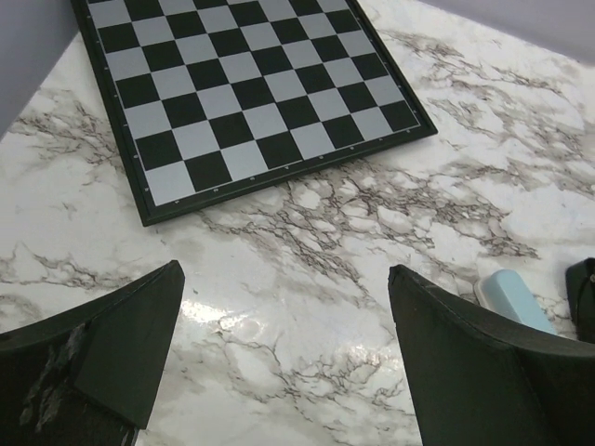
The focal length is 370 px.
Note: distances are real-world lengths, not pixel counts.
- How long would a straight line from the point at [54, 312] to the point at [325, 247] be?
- I get 23.8 cm.
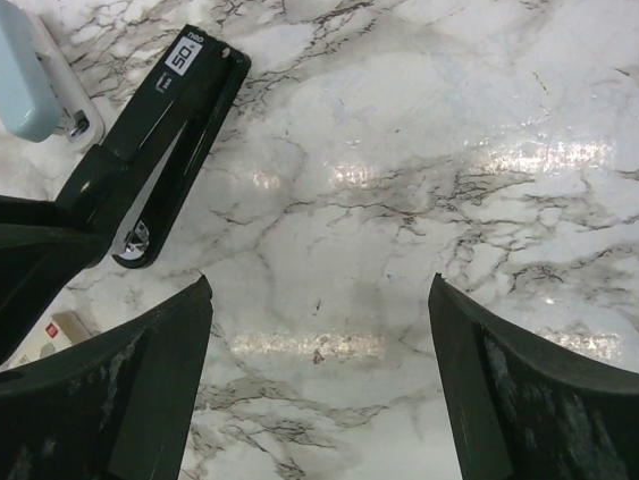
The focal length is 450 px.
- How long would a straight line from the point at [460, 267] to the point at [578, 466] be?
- I get 18.1 cm.
